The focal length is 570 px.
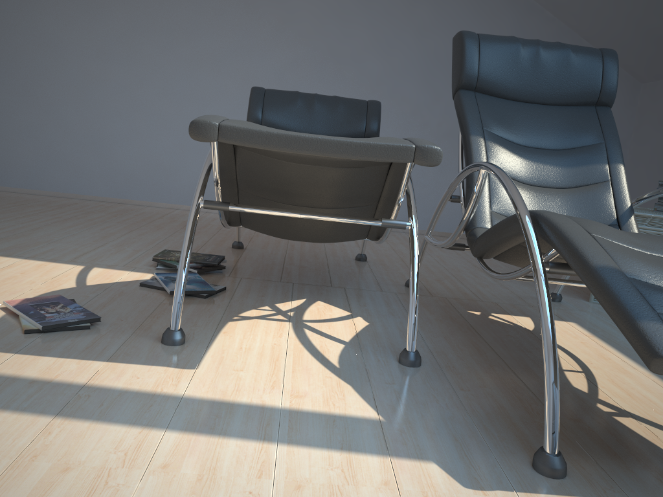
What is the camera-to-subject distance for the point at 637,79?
4941 mm

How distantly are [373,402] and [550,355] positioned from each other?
1.57 feet

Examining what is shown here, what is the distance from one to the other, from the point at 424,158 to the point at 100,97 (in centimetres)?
416

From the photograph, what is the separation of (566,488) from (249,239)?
2.89 m

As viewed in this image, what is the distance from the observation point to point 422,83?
192 inches

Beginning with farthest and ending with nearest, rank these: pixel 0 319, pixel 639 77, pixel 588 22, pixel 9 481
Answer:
pixel 639 77 → pixel 588 22 → pixel 0 319 → pixel 9 481

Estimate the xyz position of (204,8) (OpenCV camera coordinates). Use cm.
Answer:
(-104, -197, 471)

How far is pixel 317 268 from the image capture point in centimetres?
319

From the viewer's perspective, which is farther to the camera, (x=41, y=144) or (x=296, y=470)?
(x=41, y=144)

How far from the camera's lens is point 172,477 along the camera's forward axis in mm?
1107

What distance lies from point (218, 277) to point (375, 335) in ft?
3.12

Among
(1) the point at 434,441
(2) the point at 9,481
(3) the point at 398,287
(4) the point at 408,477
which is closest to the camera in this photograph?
(2) the point at 9,481

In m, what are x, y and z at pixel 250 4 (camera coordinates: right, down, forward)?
(-0.67, -2.00, 4.72)

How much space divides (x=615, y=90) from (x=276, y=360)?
1950 millimetres

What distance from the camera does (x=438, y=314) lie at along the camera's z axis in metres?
2.49

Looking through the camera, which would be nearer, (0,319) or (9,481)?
(9,481)

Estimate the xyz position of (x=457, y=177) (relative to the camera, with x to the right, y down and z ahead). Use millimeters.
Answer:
(495, -279, 2256)

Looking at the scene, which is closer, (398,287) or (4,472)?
(4,472)

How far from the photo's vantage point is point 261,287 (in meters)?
2.62

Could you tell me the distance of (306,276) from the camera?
9.67 ft

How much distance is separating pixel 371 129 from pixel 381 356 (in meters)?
1.57

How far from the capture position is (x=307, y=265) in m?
3.24

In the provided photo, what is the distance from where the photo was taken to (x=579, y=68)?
8.44ft
